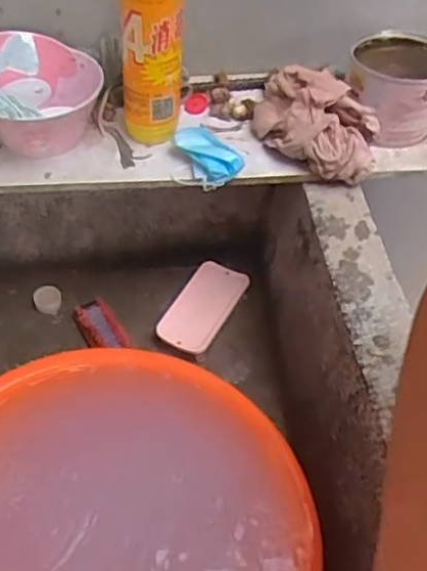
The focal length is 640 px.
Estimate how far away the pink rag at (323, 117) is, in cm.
64.4
